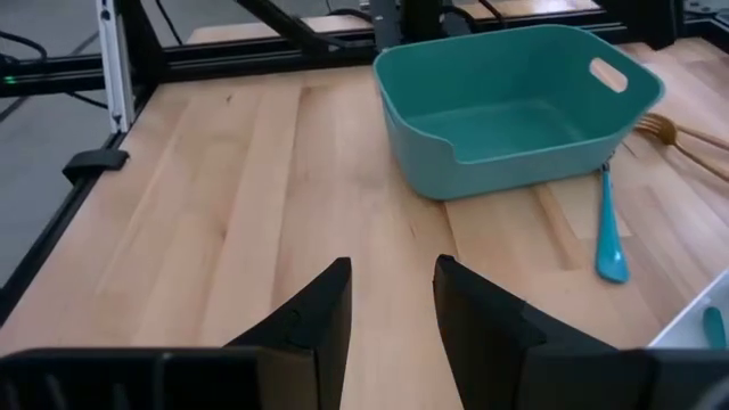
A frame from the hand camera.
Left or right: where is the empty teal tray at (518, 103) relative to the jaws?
right
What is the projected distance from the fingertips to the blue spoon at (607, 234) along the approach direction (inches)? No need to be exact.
6 in
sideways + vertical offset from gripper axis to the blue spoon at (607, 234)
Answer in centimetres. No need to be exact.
right by 17 cm, then down by 6 cm
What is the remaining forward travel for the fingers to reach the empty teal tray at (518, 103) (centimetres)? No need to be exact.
31 cm
